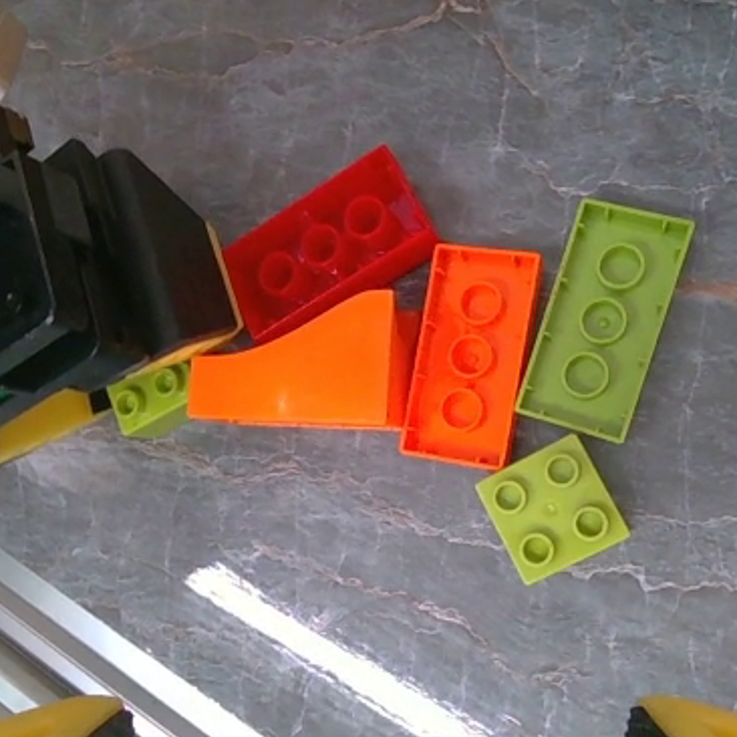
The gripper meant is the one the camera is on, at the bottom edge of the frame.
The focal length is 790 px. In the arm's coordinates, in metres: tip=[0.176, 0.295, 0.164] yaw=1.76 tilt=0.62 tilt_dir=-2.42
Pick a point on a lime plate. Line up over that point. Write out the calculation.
Lime plate: at (605, 319)
Where the gripper would land: (549, 590)
Offset right in the picture ~ 0.018 m
Offset up in the picture ~ 0.078 m
Picture right, in the arm's axes = (cos(yaw), sin(yaw)) = (cos(1.76), sin(1.76)) = (-0.188, 0.982)
Picture up, in the arm's axes = (-sin(yaw), cos(yaw)) = (-0.982, -0.188)
Move = offset right * picture right + offset up * picture up = 0.018 * (-0.188, 0.982) + 0.078 * (-0.982, -0.188) = (-0.080, 0.003) m
Target = tip + move = (0.176, 0.295) + (-0.080, 0.003) = (0.096, 0.298) m
Length of the move = sqrt((-0.080)**2 + 0.003**2) = 0.080 m
Lined up already (within 0.02 m)? 0.080 >= 0.02, so no
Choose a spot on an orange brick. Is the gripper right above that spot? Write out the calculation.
Orange brick: at (472, 353)
Where the gripper would land: (549, 590)
Offset right in the picture ~ -0.020 m
Offset up in the picture ~ 0.070 m
Picture right, in the arm's axes = (cos(yaw), sin(yaw)) = (cos(1.76), sin(1.76)) = (-0.188, 0.982)
Picture up, in the arm's axes = (-sin(yaw), cos(yaw)) = (-0.982, -0.188)
Move = offset right * picture right + offset up * picture up = -0.020 * (-0.188, 0.982) + 0.070 * (-0.982, -0.188) = (-0.065, -0.033) m
Target = tip + move = (0.176, 0.295) + (-0.065, -0.033) = (0.111, 0.262) m
Length of the move = sqrt((-0.065)**2 + (-0.033)**2) = 0.073 m
Lined up (within 0.02 m)? 0.073 >= 0.02, so no
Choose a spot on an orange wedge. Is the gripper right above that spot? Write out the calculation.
Orange wedge: at (307, 373)
Where the gripper would land: (549, 590)
Offset right in the picture ~ -0.063 m
Offset up in the picture ~ 0.063 m
Picture right, in the arm's axes = (cos(yaw), sin(yaw)) = (cos(1.76), sin(1.76)) = (-0.188, 0.982)
Picture up, in the arm's axes = (-sin(yaw), cos(yaw)) = (-0.982, -0.188)
Move = offset right * picture right + offset up * picture up = -0.063 * (-0.188, 0.982) + 0.063 * (-0.982, -0.188) = (-0.050, -0.074) m
Target = tip + move = (0.176, 0.295) + (-0.050, -0.074) = (0.126, 0.221) m
Length of the move = sqrt((-0.050)**2 + (-0.074)**2) = 0.089 m
Lined up (within 0.02 m)? 0.089 >= 0.02, so no
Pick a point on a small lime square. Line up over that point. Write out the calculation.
Small lime square: at (552, 506)
Where the gripper would land: (549, 590)
Offset right in the picture ~ 0.004 m
Offset up in the picture ~ 0.025 m
Picture right, in the arm's axes = (cos(yaw), sin(yaw)) = (cos(1.76), sin(1.76)) = (-0.188, 0.982)
Picture up, in the arm's axes = (-sin(yaw), cos(yaw)) = (-0.982, -0.188)
Move = offset right * picture right + offset up * picture up = 0.004 * (-0.188, 0.982) + 0.025 * (-0.982, -0.188) = (-0.025, -0.001) m
Target = tip + move = (0.176, 0.295) + (-0.025, -0.001) = (0.151, 0.294) m
Length of the move = sqrt((-0.025)**2 + (-0.001)**2) = 0.025 m
Lined up already (within 0.02 m)? 0.025 >= 0.02, so no
